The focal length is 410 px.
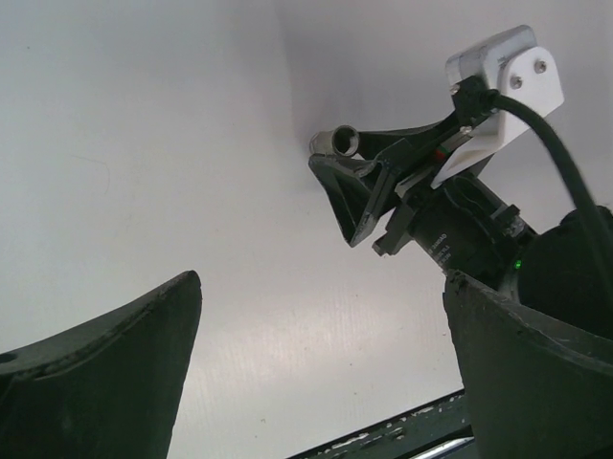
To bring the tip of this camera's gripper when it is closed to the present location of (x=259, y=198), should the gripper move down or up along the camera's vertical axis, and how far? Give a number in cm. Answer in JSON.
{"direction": "up", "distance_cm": 4.4}

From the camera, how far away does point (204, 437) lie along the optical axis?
0.342 meters

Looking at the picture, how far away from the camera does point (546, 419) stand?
3.07 inches

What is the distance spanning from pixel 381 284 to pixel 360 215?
12.5 centimetres

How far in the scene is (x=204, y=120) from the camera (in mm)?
321

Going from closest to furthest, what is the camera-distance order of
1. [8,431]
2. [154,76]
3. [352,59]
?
[8,431], [154,76], [352,59]

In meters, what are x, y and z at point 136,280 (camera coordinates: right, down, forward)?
(-0.127, 0.038, 0.313)

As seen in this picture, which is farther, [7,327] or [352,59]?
[352,59]

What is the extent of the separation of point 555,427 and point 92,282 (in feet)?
0.997

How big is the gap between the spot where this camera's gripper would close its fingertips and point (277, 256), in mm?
205

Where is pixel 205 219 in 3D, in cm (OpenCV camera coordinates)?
(-7.9, -0.8, 32.8)

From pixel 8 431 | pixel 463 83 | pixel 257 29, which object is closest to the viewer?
pixel 8 431

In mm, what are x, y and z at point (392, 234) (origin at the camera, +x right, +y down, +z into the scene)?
(56, 3, 267)

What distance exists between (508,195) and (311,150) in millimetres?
238

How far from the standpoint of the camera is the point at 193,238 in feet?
1.070

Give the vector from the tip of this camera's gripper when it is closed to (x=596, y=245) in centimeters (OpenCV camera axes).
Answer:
(10.5, -1.2, 0.1)

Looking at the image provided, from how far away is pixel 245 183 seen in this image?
1.106 feet

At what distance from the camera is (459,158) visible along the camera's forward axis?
220 millimetres

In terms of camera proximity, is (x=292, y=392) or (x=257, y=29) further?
(x=292, y=392)

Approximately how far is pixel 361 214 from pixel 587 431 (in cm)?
22.9

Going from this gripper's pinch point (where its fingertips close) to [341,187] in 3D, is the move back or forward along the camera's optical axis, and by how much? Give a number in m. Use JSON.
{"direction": "forward", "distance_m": 0.154}

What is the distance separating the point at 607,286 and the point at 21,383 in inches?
7.00

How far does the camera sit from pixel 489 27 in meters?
0.415

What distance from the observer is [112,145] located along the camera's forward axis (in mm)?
300

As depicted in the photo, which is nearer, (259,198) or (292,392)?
(259,198)

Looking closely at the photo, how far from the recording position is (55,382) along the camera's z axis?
0.232ft

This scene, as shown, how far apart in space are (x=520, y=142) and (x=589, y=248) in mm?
334
